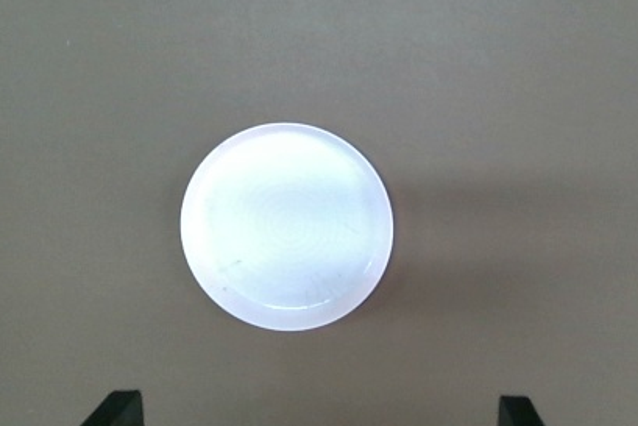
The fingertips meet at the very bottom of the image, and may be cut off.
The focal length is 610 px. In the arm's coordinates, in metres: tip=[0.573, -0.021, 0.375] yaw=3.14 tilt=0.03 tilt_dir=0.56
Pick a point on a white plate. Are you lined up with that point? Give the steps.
White plate: at (287, 214)
Spot straight below the gripper: (359, 203)
Gap right in the picture ≈ -0.064 m
Gap up in the picture ≈ -0.010 m
Picture right, in the arm's axes = (cos(yaw), sin(yaw)) = (cos(3.14), sin(3.14)) = (-1.000, 0.002)
Picture up, in the arm's axes = (-sin(yaw), cos(yaw)) = (-0.002, -1.000)
Move = gap right × picture right + gap up × picture up = -0.064 × (-1.000, 0.002) + (-0.010) × (-0.002, -1.000) = (0.064, 0.010) m
Target = tip + move = (0.573, -0.021) + (0.064, 0.010) = (0.637, -0.011) m
Distance to move = √(0.064² + 0.010²) = 0.065 m
Lined up (within 0.02 m)? 0.065 ≥ 0.02, so no
